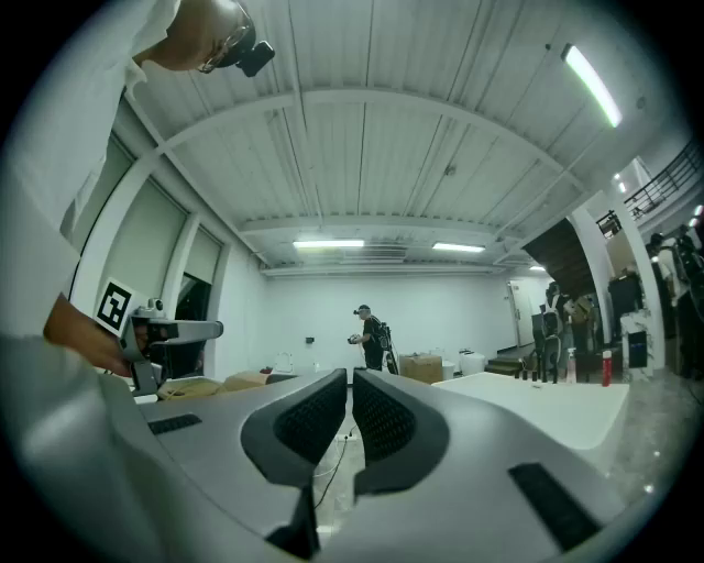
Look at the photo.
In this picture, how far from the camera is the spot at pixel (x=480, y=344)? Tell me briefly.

The spot at pixel (x=480, y=344) appears at a camera distance of 3549 millimeters.

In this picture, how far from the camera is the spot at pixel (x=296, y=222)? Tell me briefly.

The spot at pixel (x=296, y=222) appears at a camera distance of 2435 millimeters.

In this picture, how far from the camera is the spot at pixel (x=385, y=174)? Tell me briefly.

The spot at pixel (x=385, y=174) appears at a camera distance of 1770 millimeters.

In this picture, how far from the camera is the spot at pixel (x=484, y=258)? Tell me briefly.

The spot at pixel (x=484, y=258) appears at a camera distance of 3701 millimeters.

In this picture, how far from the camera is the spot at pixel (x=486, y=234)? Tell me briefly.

The spot at pixel (x=486, y=234) appears at a camera distance of 2555 millimeters.

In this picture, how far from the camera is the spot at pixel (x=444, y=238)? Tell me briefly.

The spot at pixel (x=444, y=238) appears at a camera distance of 3045 millimeters.

